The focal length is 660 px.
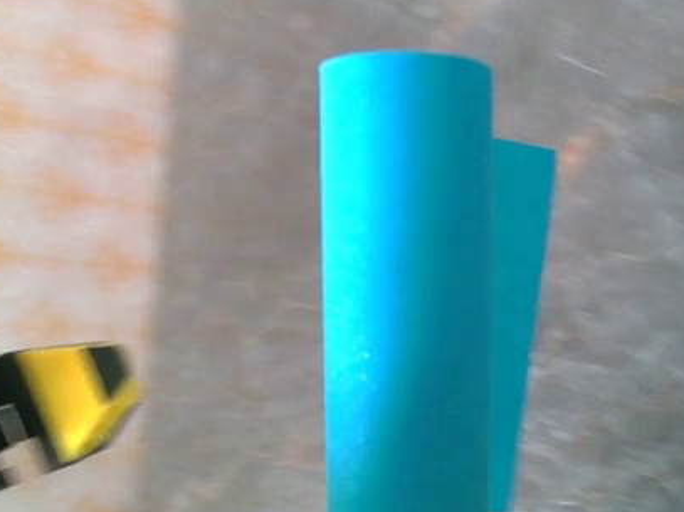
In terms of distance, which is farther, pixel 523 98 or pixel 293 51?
pixel 293 51

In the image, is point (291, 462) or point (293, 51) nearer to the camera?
point (291, 462)

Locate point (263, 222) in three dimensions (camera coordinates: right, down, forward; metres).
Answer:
(-0.058, -0.024, 0.500)

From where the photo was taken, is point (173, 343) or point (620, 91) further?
point (173, 343)

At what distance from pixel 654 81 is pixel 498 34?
92mm

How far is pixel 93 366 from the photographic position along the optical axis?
310 mm

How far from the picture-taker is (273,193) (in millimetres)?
490

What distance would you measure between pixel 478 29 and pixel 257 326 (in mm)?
271

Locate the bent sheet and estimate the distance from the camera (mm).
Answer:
(407, 385), 47 mm

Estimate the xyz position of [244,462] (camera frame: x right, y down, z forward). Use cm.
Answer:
(-7.2, 15.4, 49.0)

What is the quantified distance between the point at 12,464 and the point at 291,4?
1.156 feet

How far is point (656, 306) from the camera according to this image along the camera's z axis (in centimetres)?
21.7

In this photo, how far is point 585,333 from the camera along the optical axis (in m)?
0.242

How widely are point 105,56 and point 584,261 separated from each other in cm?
66.8

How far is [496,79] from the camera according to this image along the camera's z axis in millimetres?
299

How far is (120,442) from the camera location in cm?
75.8

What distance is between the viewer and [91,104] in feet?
2.490

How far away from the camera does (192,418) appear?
0.587 metres
